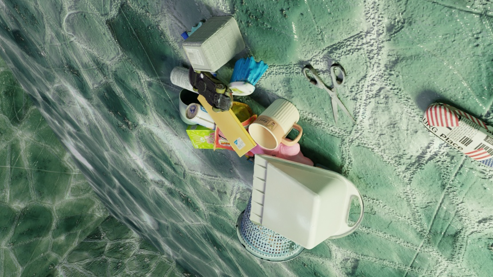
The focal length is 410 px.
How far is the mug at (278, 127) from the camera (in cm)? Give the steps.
Opposite edges: (258, 145), (297, 109)
Real span ≈ 13.1 cm
Span in the image = √((297 − 258)² + (145 − 109)²) = 53 px
Depth = focal length × real span / span in the image = 410 × 13.1 / 53 = 101.3 cm
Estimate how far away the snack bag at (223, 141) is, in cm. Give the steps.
Opposite edges: (239, 102), (231, 150)
Real span ≈ 14.3 cm
Span in the image = √((239 − 231)² + (150 − 102)²) = 49 px
Depth = focal length × real span / span in the image = 410 × 14.3 / 49 = 119.7 cm
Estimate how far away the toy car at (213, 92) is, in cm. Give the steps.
Opposite edges: (190, 67), (231, 108)
Real span ≈ 13.9 cm
Span in the image = √((231 − 190)² + (108 − 67)²) = 58 px
Depth = focal length × real span / span in the image = 410 × 13.9 / 58 = 98.3 cm
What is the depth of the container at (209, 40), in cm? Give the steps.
Opposite edges: (189, 62), (238, 24)
Real span ≈ 14.4 cm
Span in the image = √((238 − 189)² + (62 − 24)²) = 62 px
Depth = focal length × real span / span in the image = 410 × 14.4 / 62 = 95.2 cm
